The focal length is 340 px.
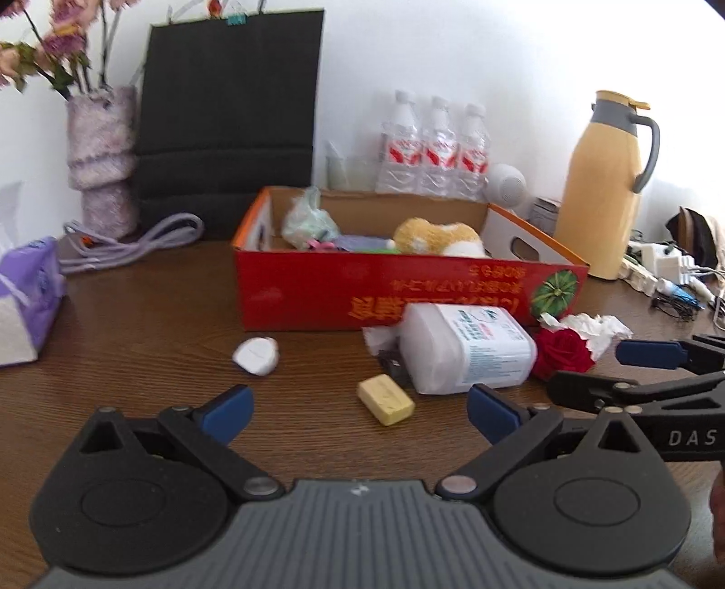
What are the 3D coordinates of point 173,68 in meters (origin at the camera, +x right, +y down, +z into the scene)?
(-0.248, -0.311, 0.315)

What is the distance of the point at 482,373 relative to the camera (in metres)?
0.206

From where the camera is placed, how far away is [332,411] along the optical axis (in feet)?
0.663

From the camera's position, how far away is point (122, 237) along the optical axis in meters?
0.427

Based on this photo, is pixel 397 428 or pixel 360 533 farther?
pixel 397 428

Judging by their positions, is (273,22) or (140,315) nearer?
(140,315)

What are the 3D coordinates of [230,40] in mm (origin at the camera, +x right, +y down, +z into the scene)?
(-169, -342, 315)

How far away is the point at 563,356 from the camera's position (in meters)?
0.221

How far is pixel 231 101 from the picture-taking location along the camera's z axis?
356 millimetres

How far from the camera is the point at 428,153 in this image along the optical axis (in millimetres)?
490

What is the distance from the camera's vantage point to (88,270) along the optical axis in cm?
32.4

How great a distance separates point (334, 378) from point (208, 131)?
359mm

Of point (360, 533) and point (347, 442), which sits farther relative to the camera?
point (347, 442)

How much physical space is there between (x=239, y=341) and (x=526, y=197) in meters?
0.612

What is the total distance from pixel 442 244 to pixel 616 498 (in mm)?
332

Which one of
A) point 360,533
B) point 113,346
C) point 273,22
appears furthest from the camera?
point 273,22

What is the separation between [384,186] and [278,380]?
38.5 cm

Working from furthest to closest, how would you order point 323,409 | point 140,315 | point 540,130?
point 540,130 → point 140,315 → point 323,409

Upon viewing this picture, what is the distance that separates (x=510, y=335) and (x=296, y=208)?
28.5 cm

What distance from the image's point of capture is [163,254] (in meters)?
0.384

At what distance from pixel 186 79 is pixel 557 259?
1.679 ft

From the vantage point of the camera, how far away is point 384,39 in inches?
16.73

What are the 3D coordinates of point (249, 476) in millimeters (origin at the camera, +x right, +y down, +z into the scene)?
(-23, 36, 62)
